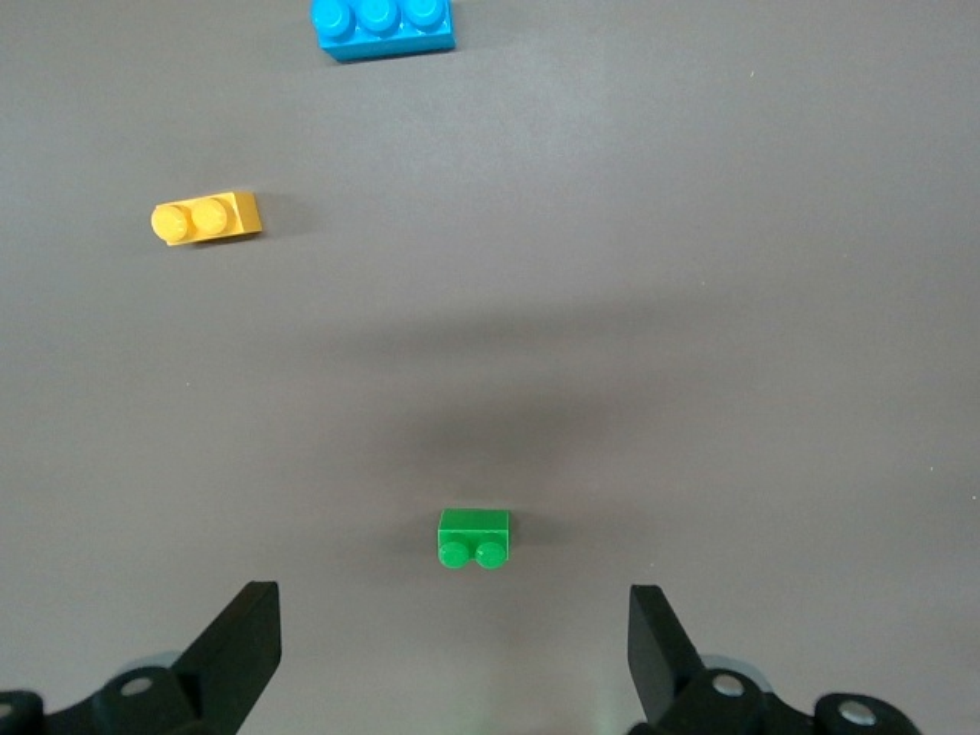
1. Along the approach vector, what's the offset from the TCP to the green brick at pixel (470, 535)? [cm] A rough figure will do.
~34 cm
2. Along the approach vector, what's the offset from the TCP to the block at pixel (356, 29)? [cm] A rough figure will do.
~27 cm
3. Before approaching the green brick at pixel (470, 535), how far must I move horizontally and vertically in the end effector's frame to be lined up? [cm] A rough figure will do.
left: 1 cm and down: 11 cm
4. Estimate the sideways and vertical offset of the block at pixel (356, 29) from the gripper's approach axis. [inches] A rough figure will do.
left: 3 in and up: 11 in
